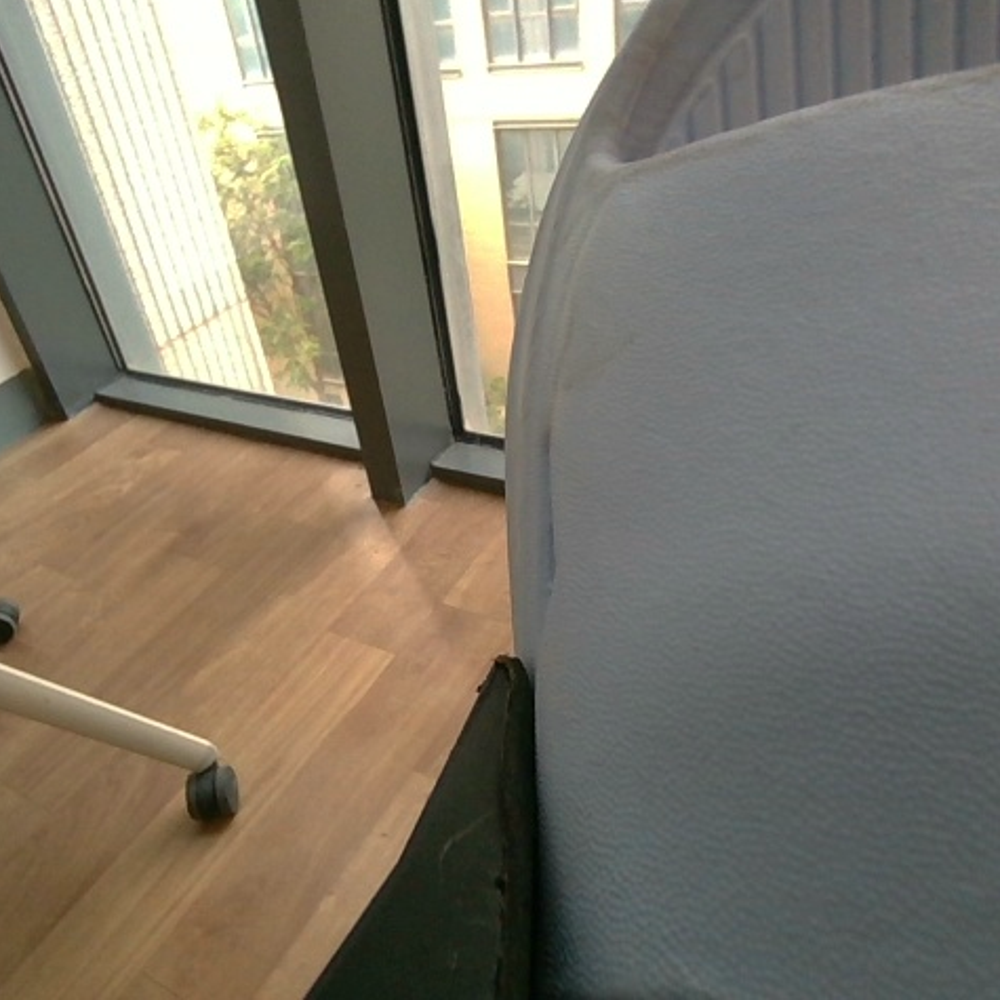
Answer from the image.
width (the caster at (x=213, y=788)) = 5.0 centimetres
the caster at (x=213, y=788) distance from viewpoint = 79.1 centimetres
